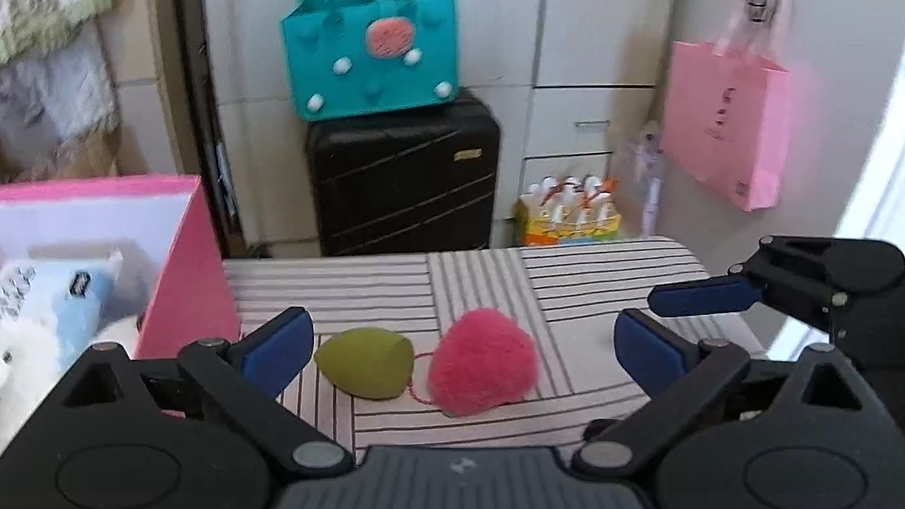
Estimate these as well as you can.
What's farther from the viewpoint: the red plush ball @ [483, 367] or the pink bag @ [728, 112]? pink bag
What's farther from the viewpoint: the black case @ [403, 180] or the teal handbag @ [370, 44]? black case
What's the minimum gripper opening that fits around the red plush ball @ [483, 367]? (in cm) Just the number. 5.9
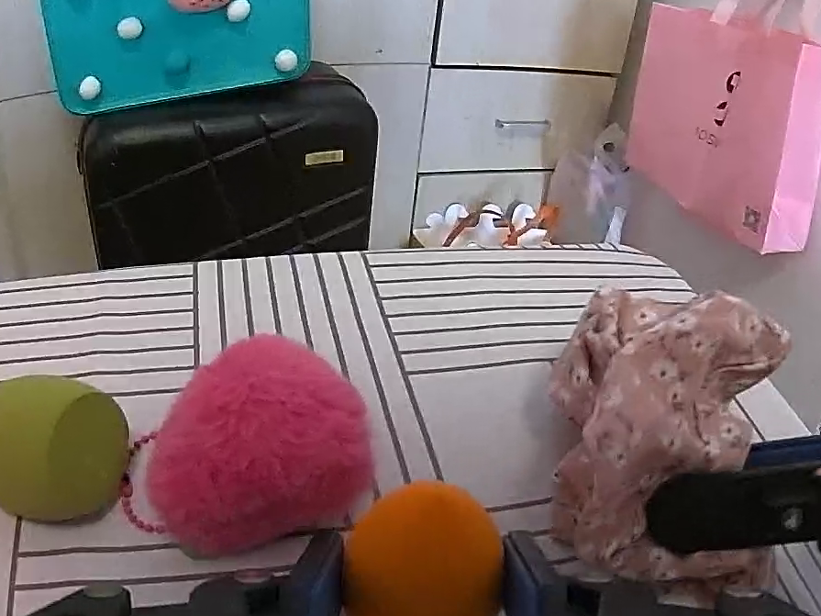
What's farther from the viewpoint: the pink fluffy ball @ [262, 449] or the black suitcase @ [257, 172]? black suitcase
What's farther from the viewpoint: the teal bag @ [201, 2] or the green sponge @ [43, 445]? teal bag
What's the minimum gripper opening that fits around the pink fluffy ball @ [262, 449]? (in cm) Just the number. 5.9
